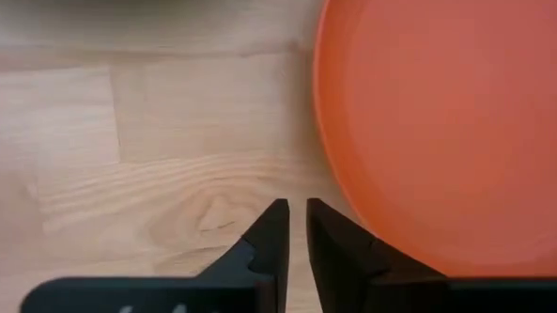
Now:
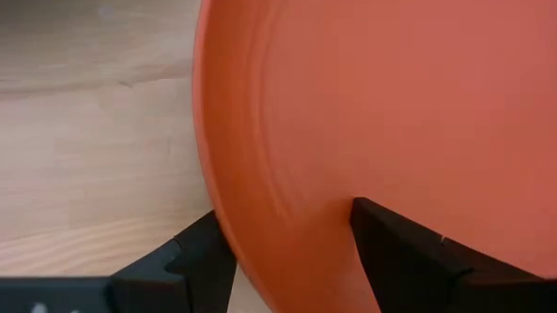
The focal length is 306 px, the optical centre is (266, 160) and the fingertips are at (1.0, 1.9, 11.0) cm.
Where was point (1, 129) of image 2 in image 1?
[160, 81]
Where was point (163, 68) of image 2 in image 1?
[270, 45]
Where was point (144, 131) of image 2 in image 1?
[254, 90]
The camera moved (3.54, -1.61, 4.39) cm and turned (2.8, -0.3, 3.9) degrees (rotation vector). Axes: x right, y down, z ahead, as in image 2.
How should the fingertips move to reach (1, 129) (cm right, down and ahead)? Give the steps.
In image 1: (160, 81)
Lens distortion: small
Corrected for the turn = (160, 81) rotated by (-2.8, 0.3, -3.9) degrees = (158, 104)
Shift in x = 158 − 1 = 157 px
Pixels from centre = 158 − 266 = -108 px
Depth = (focal length × move right − pixels from centre × move ahead) / shift = (306 × 3.54 − (-108) × 4.39) / 157 = (1083.24 − (-474.12)) / 157 = 1557.36 / 157 = 9.9 cm
Right of the camera ≈ -8.7 cm
Down from the camera ≈ -1.0 cm
From the fingertips = (right, down, depth) − fingertips = (-8.7, -1.0, 9.9) − (1.0, 1.9, 11.0) = (-9.7, -2.9, -1.1) cm
Would the fingertips close on that exact spot? no
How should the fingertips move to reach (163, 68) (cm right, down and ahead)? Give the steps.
In image 1: (270, 45)
Lens distortion: small
Corrected for the turn = (270, 45) rotated by (-2.8, 0.3, -3.9) degrees = (264, 62)
Shift in x = 264 − 163 = 101 px
Pixels from centre = 264 − 266 = -2 px
Depth = (focal length × move right − pixels from centre × move ahead) / shift = (306 × 3.54 − (-2) × 4.39) / 101 = (1083.24 − (-8.78)) / 101 = 1092.02 / 101 = 10.8 cm
Right of the camera = (x − centre x) × depth / focal length = (163 − 266) × 10.8 / 306 = -3.6 cm
Down from the camera = (y − centre y) × depth / focal length = (68 − 160) × 10.8 / 306 = -3.2 cm
From the fingertips = (right, down, depth) − fingertips = (-3.6, -3.2, 10.8) − (1.0, 1.9, 11.0) = (-4.6, -5.1, -0.2) cm
Would the fingertips close on that exact spot? no
